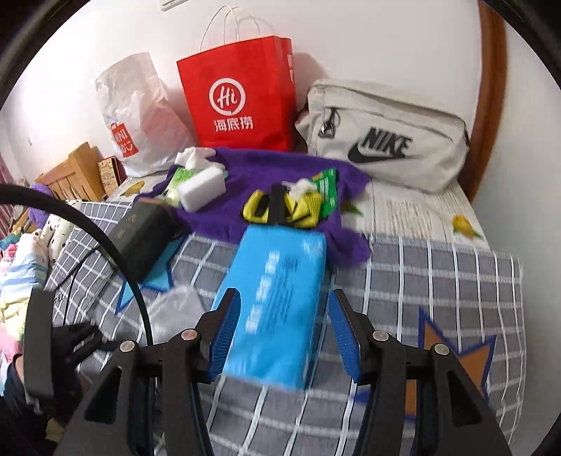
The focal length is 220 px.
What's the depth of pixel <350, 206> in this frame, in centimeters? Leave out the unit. 33.2
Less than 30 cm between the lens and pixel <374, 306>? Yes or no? yes
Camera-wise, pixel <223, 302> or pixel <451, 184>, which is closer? pixel <223, 302>
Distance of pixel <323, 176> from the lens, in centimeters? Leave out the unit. 35.6
